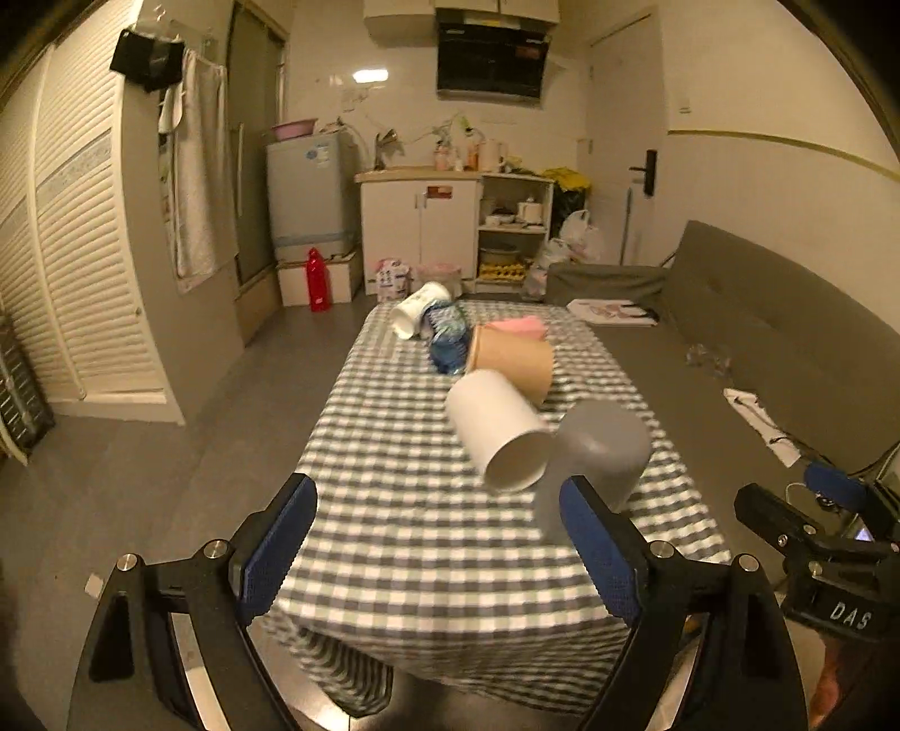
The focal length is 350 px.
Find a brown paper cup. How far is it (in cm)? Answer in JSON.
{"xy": [512, 363], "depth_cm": 34.6}
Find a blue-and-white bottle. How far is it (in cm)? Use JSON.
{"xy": [445, 338], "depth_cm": 41.4}
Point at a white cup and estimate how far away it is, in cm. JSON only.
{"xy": [501, 436], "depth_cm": 25.4}
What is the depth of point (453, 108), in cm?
185.3
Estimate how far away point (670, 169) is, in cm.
112.2
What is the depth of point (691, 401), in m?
0.738
